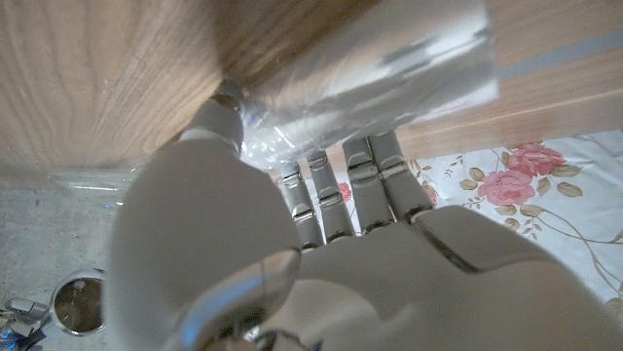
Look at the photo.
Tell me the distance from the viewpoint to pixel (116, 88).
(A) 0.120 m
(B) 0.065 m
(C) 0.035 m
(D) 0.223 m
(A) 0.120 m

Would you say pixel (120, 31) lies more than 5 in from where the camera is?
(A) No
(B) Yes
(A) No

